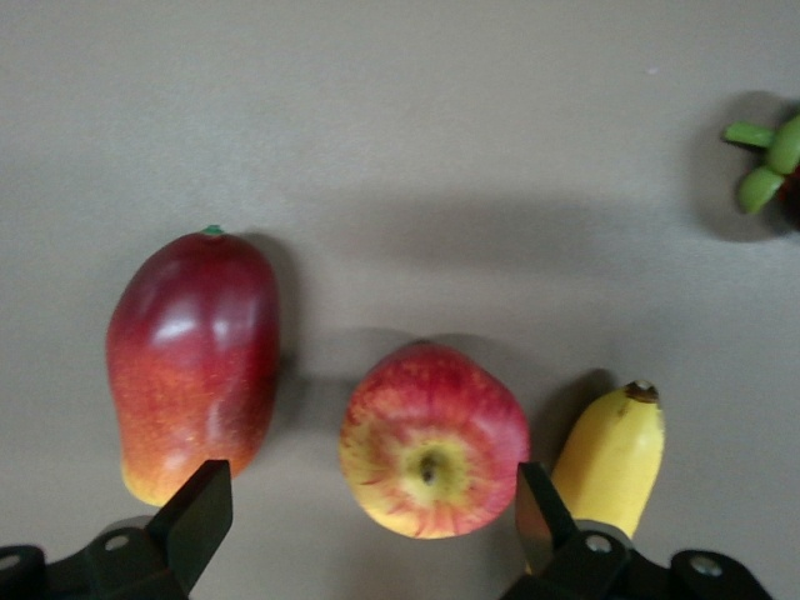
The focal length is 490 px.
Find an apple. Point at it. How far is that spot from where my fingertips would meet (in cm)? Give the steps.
Where the fingertips would meet: at (373, 488), depth ≈ 16.4 cm
Apple: at (434, 440), depth ≈ 17.4 cm
Ahead = object depth - fingertip depth = 17.4 - 16.4 = 1.0 cm
Right of the fingertips ≈ 2.1 cm
Down from the fingertips ≈ -1.4 cm
Straight-line distance = √(ahead² + right² + down²) = √(1.0² + 2.1² + (-1.4)²) = 2.7 cm
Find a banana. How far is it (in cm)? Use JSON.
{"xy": [604, 474], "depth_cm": 20.6}
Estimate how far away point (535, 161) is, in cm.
21.5
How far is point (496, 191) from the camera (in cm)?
21.7
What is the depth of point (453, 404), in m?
0.172
